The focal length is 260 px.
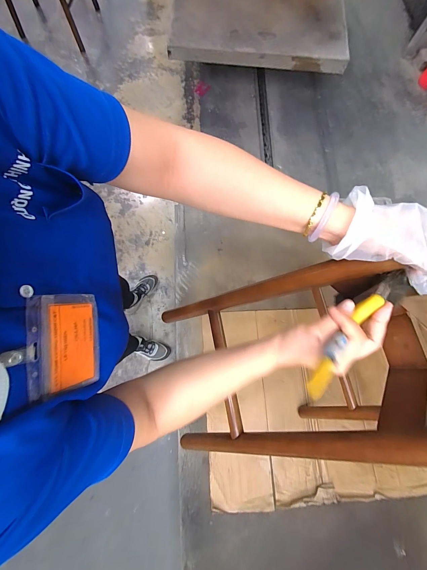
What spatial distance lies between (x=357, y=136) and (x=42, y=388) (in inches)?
97.45

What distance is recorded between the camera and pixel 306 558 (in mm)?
874

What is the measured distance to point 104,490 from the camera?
1.203 metres

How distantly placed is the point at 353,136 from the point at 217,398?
2.327 m

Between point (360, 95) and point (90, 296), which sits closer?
point (90, 296)

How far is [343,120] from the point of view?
196.5 centimetres

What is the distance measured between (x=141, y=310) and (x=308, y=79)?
6.520 ft

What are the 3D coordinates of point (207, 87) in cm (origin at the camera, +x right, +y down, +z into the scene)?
(-4.3, -151.7, 197.3)

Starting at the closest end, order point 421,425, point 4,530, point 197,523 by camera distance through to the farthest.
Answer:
point 4,530 → point 421,425 → point 197,523

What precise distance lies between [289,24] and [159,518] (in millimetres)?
2678

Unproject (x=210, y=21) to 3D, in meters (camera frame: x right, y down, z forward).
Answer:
(-0.016, -1.487, 1.443)

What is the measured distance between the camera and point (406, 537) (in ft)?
2.867

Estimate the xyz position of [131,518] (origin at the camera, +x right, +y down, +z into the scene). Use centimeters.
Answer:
(-36.4, 104.1, 114.4)

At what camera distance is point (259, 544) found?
0.805 m

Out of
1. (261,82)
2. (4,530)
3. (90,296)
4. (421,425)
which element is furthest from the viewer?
(261,82)

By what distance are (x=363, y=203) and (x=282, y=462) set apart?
935mm

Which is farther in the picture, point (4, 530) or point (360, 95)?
point (360, 95)

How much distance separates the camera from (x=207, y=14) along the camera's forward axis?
145.7cm

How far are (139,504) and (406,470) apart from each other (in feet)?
3.647

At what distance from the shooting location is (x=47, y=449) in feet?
0.713

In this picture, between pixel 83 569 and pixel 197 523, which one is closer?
pixel 197 523

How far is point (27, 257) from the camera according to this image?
0.235 meters

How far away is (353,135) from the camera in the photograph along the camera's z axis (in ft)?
6.463
